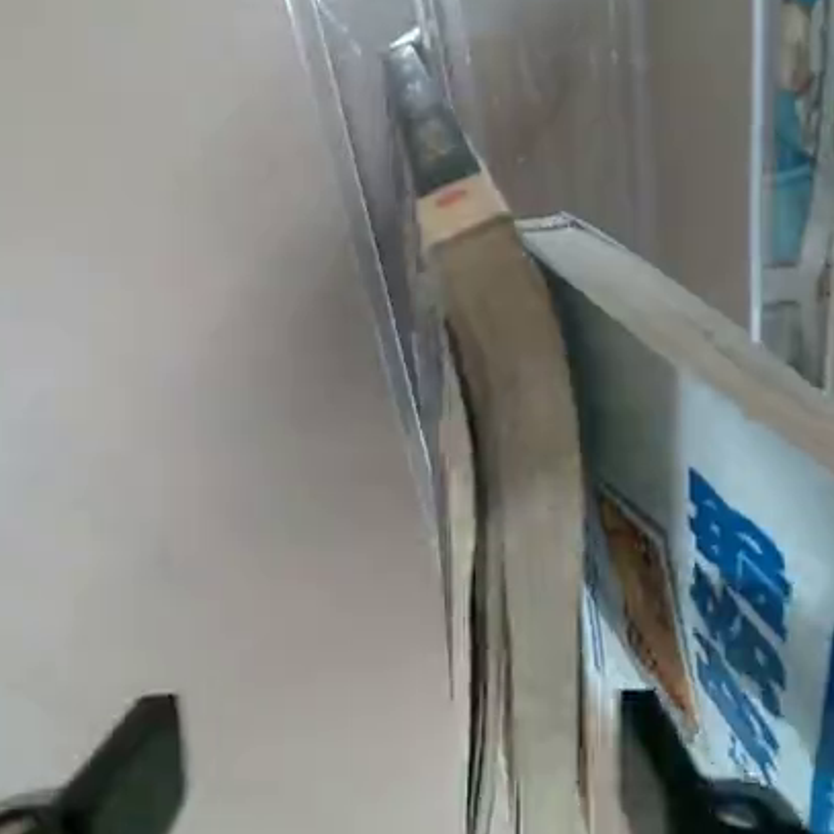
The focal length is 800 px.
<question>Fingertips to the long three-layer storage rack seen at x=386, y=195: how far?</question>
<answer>The long three-layer storage rack seen at x=386, y=195 is 21.0 cm away.</answer>
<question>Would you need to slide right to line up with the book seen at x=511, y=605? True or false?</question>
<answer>true</answer>
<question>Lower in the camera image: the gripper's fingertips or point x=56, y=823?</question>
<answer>Point x=56, y=823 is lower in the camera image.</answer>
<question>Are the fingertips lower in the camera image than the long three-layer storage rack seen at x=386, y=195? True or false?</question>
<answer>True.</answer>
